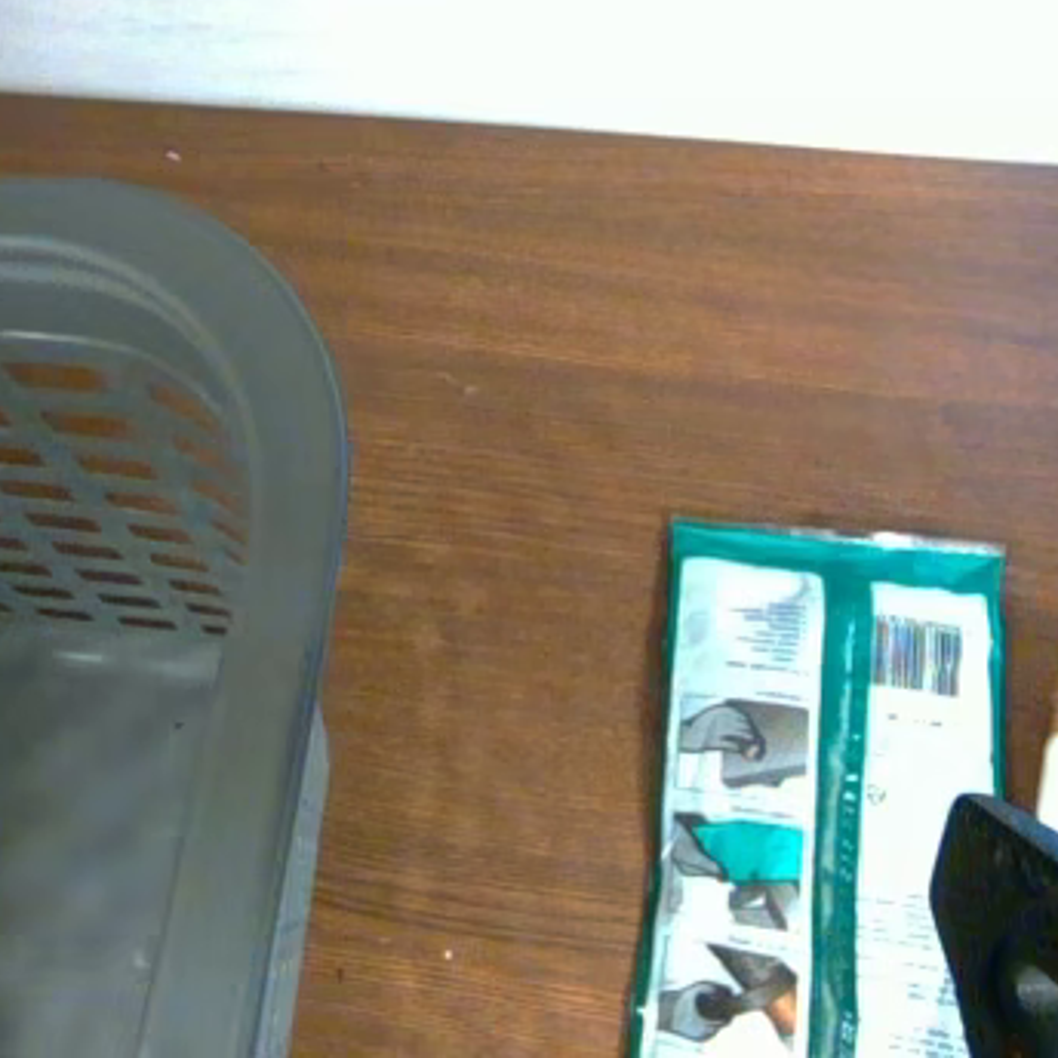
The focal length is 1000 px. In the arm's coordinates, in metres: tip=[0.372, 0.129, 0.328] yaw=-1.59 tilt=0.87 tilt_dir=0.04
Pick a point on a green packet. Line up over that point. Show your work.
Green packet: at (831, 632)
Going straight down, the gripper lands at: (500, 921)
Offset right in the image: about 0.141 m
Offset up in the image: about 0.116 m
Image right, in the arm's axes = (cos(yaw), sin(yaw)) = (cos(-1.59), sin(-1.59)) = (-0.019, -1.000)
Image up, in the arm's axes = (-sin(yaw), cos(yaw)) = (1.000, -0.019)
Move = offset right * image right + offset up * image up = 0.141 * (-0.019, -1.000) + 0.116 * (1.000, -0.019) = (0.113, -0.143) m
Goal = tip + move = (0.372, 0.129) + (0.113, -0.143) = (0.485, -0.014) m
Distance to move = sqrt(0.113^2 + (-0.143)^2) = 0.182 m
Lined up to begin with (within 0.02 m)? 0.182 >= 0.02, so no
